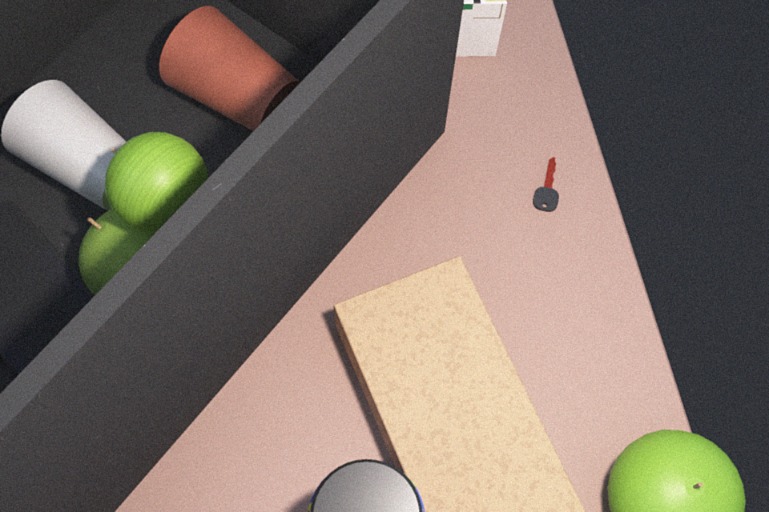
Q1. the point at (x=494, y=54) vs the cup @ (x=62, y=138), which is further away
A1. the point at (x=494, y=54)

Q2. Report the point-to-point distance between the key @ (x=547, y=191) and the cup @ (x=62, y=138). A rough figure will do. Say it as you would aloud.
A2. thirty-six centimetres

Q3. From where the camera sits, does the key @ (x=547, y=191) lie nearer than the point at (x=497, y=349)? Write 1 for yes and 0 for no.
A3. 0

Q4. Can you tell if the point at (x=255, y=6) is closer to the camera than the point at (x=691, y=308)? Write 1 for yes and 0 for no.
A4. 1

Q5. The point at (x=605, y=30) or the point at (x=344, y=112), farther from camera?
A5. the point at (x=605, y=30)

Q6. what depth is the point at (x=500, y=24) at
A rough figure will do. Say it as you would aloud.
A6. seventy centimetres

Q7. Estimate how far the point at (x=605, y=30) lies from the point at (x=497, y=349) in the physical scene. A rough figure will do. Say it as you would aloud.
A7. one hundred nineteen centimetres

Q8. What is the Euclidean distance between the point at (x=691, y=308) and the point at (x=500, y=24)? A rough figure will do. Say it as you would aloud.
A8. eighty-eight centimetres

